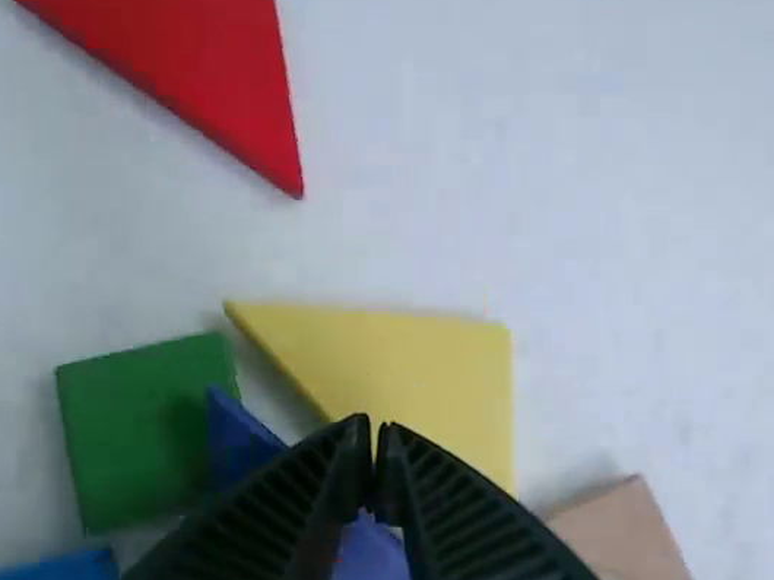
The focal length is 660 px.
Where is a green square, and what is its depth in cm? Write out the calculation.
Position in the image: (143, 424)
Endpoints: (136, 348), (172, 509)
Size in the image = √((172 - 136)² + (509 - 348)²) = 165 px
Physical size ≈ 3.5 cm
Depth = focal length × physical size / size in the image = 660 × 3.5 / 165 = 14.0 cm
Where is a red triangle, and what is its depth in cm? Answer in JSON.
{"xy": [170, 51], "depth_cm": 16.5}
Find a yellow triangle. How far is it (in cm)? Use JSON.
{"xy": [399, 373], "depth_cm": 15.2}
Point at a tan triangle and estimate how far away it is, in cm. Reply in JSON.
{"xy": [624, 542], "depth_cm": 15.0}
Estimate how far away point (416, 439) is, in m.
0.117
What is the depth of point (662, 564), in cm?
15.0
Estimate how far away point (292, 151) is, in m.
0.163
